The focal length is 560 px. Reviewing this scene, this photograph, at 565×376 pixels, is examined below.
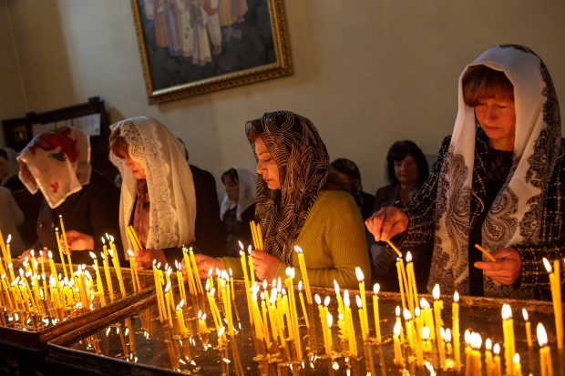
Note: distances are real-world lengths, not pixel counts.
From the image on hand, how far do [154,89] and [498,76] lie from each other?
506 centimetres

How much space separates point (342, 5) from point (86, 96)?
3.83 meters

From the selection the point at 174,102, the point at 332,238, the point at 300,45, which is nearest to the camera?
the point at 332,238

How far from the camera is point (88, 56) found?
7.12 metres

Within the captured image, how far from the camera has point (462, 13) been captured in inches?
176

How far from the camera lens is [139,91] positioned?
671cm

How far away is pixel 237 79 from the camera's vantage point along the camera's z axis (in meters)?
5.79

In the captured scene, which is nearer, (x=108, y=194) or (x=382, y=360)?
(x=382, y=360)

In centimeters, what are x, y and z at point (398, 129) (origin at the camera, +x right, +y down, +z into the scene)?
(104, -52, 498)

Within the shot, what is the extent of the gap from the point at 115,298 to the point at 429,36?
3437 mm

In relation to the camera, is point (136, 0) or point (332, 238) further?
point (136, 0)

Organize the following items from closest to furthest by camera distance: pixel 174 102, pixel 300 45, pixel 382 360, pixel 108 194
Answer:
pixel 382 360 → pixel 108 194 → pixel 300 45 → pixel 174 102

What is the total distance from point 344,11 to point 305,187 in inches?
122

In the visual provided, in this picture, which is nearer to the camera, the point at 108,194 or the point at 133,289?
the point at 133,289

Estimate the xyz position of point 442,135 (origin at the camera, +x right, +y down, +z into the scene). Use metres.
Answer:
(1.36, -0.45, 4.74)

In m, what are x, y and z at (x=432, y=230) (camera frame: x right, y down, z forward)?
(0.62, 0.18, 2.31)

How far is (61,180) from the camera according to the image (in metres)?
3.64

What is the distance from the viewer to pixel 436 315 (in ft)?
5.12

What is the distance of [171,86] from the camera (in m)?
6.29

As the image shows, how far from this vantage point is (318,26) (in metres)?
5.23

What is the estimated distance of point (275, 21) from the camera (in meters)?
5.35

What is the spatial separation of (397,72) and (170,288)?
335 cm

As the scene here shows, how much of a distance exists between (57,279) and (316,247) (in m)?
1.19
